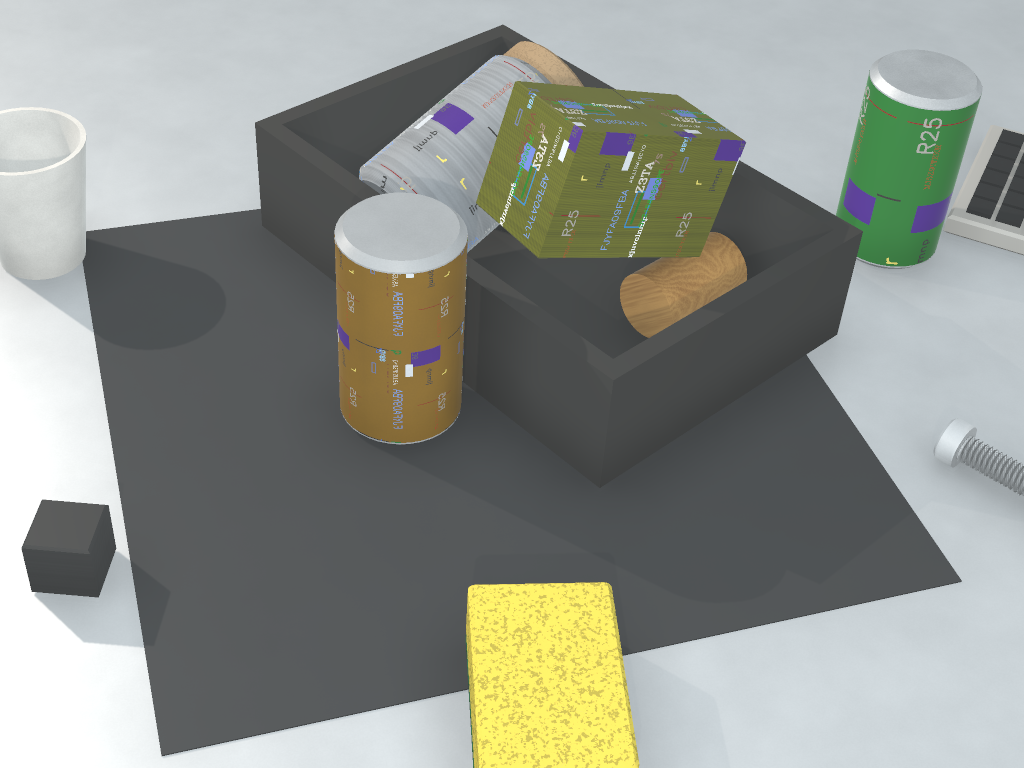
the box seen at (607, 172) distance from viewpoint	0.791 metres
straight-line distance the can seen at (400, 316) to the cylinder seen at (681, 285)	0.192 metres
distance camera to the can seen at (400, 316)	0.743 metres
the cylinder seen at (681, 285) depth	0.858 metres
pixel (766, 350) z distance from camera	0.840 metres
depth reading for pixel (330, 346)	0.864 metres
